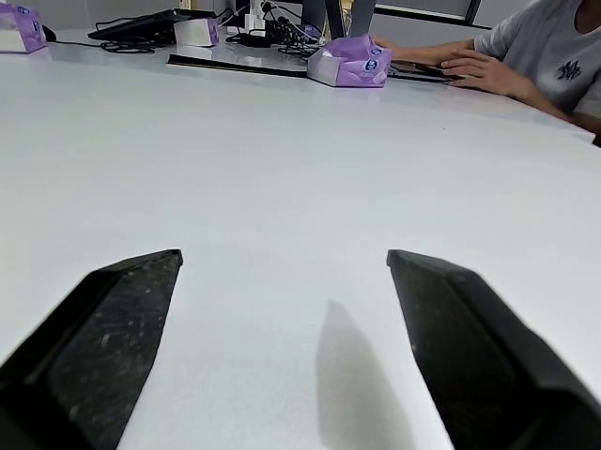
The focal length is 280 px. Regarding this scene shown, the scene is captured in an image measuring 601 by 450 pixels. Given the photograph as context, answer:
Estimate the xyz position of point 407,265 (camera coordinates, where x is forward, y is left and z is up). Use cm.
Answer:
(8.6, -3.4, -0.7)

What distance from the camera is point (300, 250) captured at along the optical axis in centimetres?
13.3

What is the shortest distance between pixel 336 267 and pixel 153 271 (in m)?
0.074

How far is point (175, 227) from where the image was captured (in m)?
0.136

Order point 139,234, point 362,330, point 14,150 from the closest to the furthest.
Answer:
1. point 362,330
2. point 139,234
3. point 14,150

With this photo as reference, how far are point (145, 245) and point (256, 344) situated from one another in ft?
0.223

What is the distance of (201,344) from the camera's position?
9.2 cm

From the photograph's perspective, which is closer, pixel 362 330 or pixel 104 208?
pixel 362 330

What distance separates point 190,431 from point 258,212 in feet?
0.342

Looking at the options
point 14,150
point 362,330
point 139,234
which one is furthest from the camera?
point 14,150

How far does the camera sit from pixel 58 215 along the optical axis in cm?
13.5

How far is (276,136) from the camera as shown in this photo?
0.808 ft

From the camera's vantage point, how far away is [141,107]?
0.875ft

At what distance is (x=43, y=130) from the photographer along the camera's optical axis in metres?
0.203

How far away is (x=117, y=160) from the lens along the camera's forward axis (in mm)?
179

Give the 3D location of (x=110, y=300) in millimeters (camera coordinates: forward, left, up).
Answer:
(64, 41, -13)

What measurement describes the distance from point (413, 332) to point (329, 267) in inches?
1.98

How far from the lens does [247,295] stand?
109 mm

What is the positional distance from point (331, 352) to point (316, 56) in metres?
0.510

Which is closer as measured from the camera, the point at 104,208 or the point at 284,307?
the point at 284,307

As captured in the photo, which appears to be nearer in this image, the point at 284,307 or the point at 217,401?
the point at 217,401

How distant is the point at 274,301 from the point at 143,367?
1.86 inches

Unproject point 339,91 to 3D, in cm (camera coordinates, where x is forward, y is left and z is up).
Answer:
(44.0, -7.0, 23.2)
